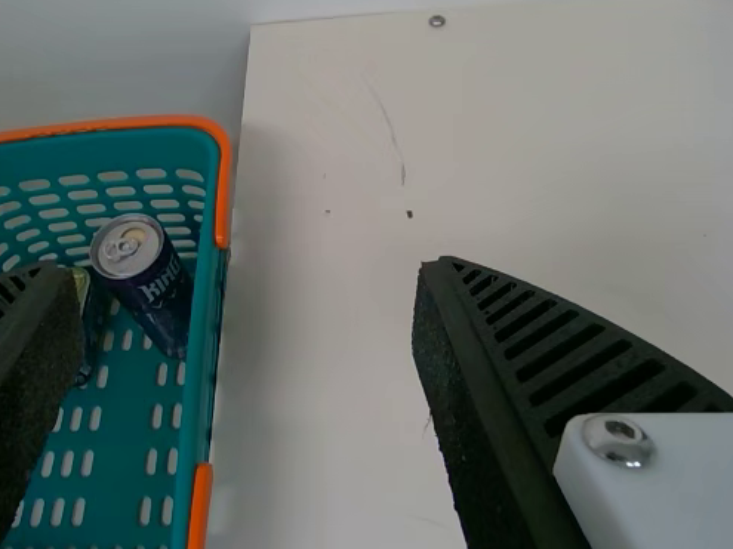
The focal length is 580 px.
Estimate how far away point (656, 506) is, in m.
0.060
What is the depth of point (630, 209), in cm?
38.6
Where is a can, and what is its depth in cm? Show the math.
Position in the image: (135, 261)
Edges: (126, 305), (181, 262)
Size in pixels = sqrt((181 - 126)^2 + (305 - 262)^2) = 70 px
Actual size ≈ 5.0 cm
Distance from the camera = focal length * actual size / size in pixels = 580 * 5.0 / 70 = 41.4 cm
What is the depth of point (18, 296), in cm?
10.3
